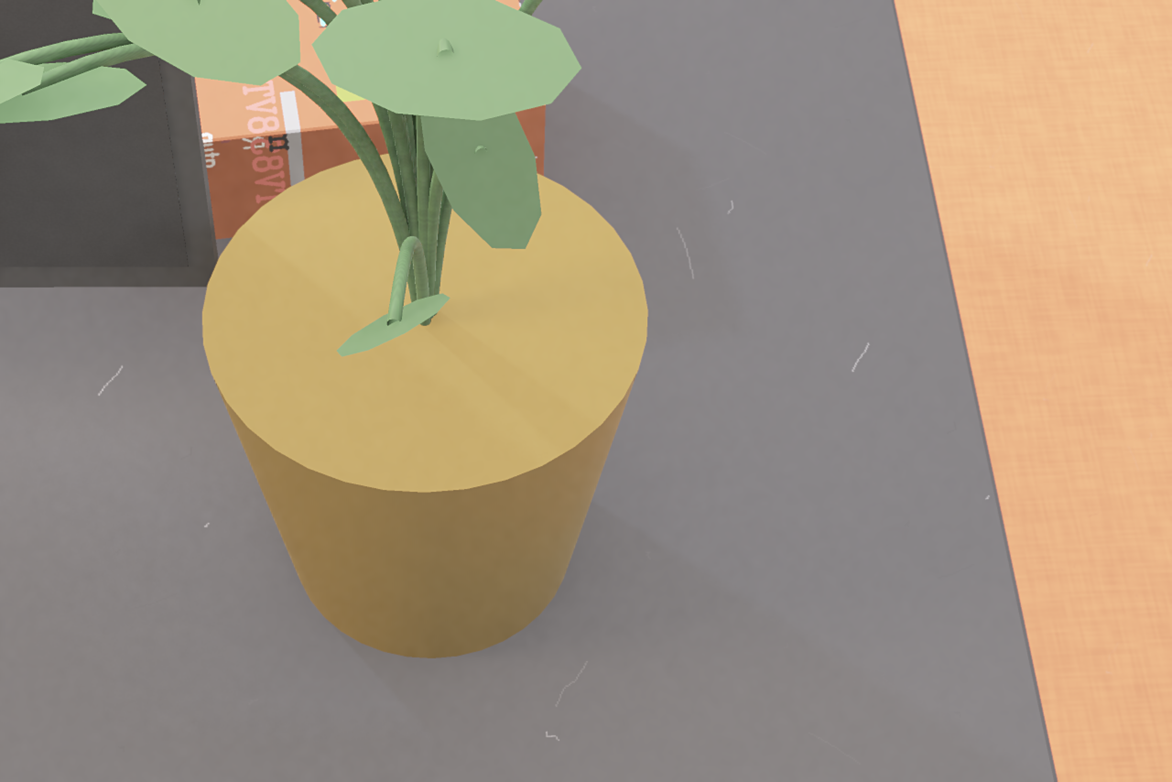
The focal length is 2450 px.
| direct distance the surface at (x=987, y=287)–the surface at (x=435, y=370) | 42.8 inches |
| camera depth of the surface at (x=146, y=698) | 33.0 inches |
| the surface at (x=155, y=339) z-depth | 36.9 inches |
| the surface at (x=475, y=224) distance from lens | 26.9 inches |
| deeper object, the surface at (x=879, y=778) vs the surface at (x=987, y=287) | the surface at (x=987, y=287) |
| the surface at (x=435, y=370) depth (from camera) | 30.3 inches |
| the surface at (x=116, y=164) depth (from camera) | 30.9 inches |
